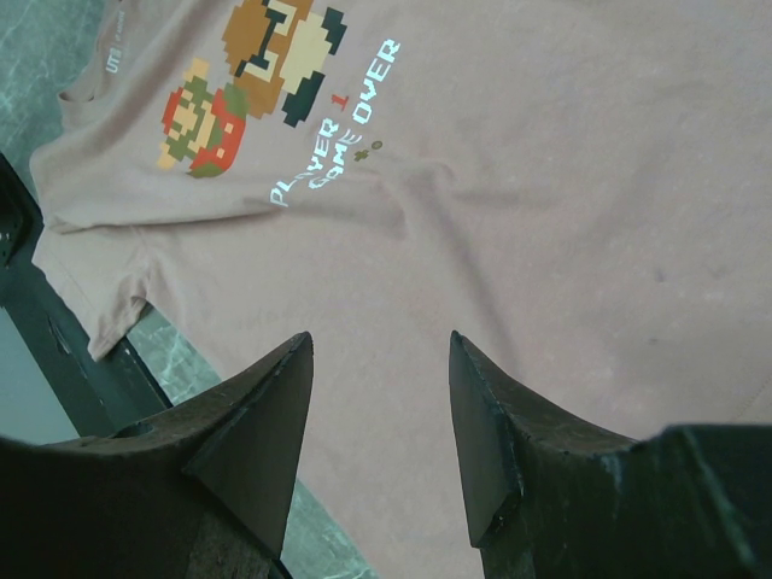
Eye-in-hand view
Q: Which of the t-shirt at (x=532, y=177) and the sleeve at (x=98, y=270) sits nearer to my fingertips? Reply in plain English.
A: Relative to the fingertips, the closer of the t-shirt at (x=532, y=177) and the sleeve at (x=98, y=270) is the t-shirt.
